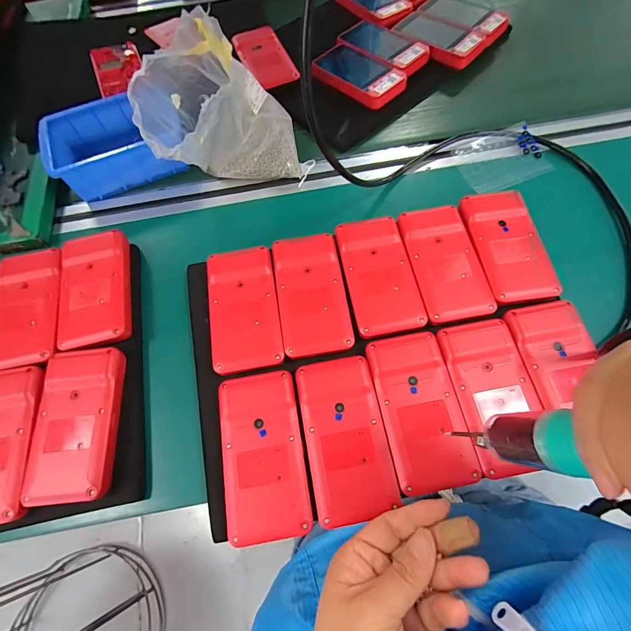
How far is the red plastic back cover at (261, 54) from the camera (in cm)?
45.8
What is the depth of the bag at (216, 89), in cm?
34.5
